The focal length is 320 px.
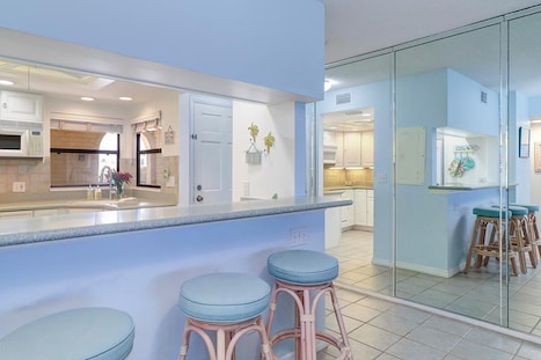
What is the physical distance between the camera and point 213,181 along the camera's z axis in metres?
3.62

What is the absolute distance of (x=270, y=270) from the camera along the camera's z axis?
5.83ft

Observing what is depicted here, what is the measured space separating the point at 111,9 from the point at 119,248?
3.37 ft

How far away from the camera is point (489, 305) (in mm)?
3092

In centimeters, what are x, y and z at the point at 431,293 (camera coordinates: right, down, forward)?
(159, 113, 339)

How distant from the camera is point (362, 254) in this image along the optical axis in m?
4.93

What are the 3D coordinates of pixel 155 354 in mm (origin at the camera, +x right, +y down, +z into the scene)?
(-542, 819, 1508)

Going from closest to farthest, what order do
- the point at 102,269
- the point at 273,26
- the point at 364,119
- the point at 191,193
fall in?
the point at 102,269 < the point at 273,26 < the point at 191,193 < the point at 364,119

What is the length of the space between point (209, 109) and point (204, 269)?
226 centimetres

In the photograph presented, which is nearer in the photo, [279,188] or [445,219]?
[279,188]

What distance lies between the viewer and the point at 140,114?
4.66 meters

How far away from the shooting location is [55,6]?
46.1 inches

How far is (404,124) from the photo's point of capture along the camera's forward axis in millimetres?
3644

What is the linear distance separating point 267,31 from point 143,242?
1.41m

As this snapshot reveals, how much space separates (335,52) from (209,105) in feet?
4.80

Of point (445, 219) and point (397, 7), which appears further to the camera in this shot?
point (445, 219)

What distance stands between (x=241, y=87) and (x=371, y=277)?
291cm

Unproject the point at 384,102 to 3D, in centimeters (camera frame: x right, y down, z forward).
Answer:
(138, -96, 408)

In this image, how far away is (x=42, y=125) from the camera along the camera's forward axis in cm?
391

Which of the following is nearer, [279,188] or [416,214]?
[279,188]

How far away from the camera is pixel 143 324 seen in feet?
4.83

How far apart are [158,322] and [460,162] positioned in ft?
11.5

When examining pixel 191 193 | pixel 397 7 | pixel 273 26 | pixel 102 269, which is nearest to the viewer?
pixel 102 269
